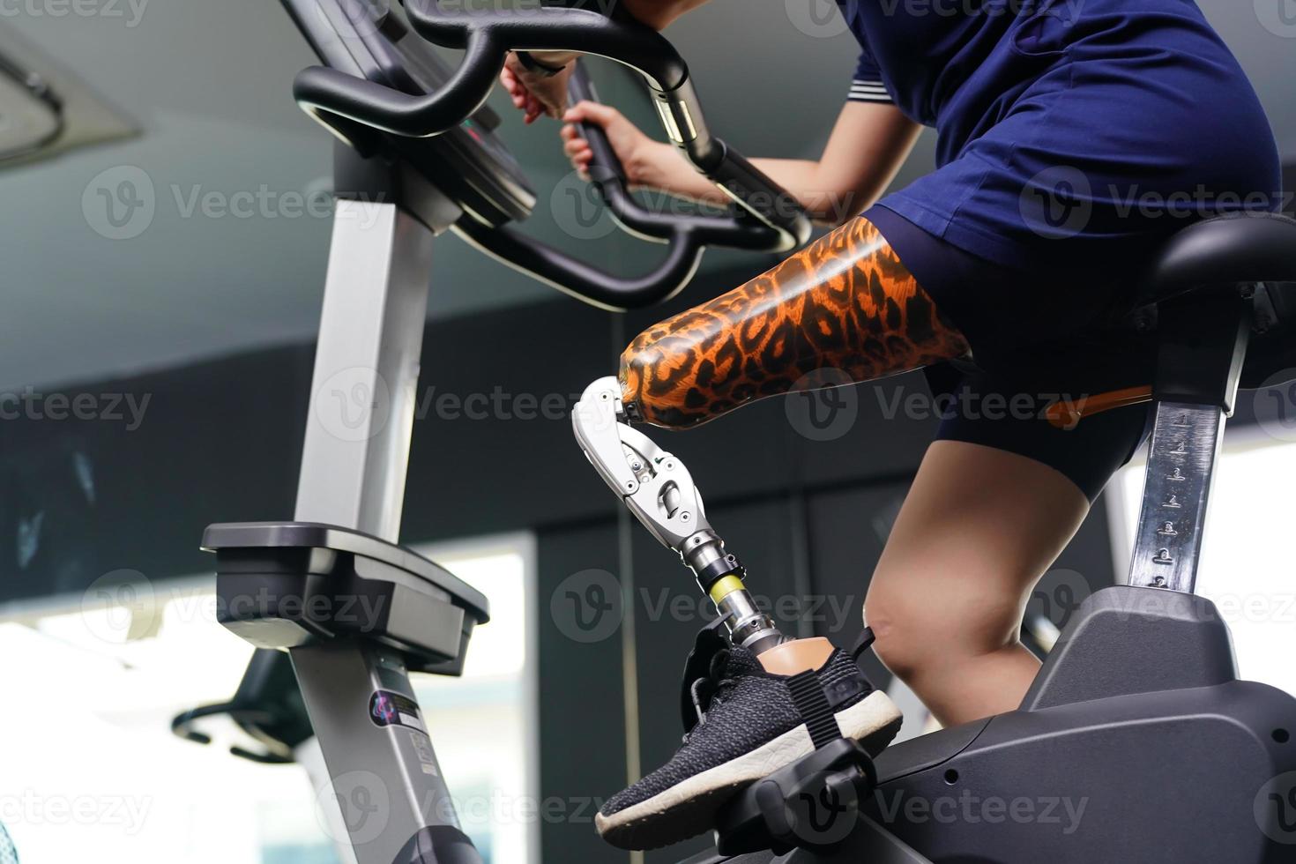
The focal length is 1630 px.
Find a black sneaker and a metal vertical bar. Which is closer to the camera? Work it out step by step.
Black sneaker: pixel (741, 747), depth ≈ 129.9 cm
Metal vertical bar: pixel (366, 370), depth ≈ 168.4 cm
Compare the depths: 129.9 < 168.4
Closer to the camera: black sneaker
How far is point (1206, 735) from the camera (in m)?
1.240
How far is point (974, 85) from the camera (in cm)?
146.5
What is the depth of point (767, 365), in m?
1.383
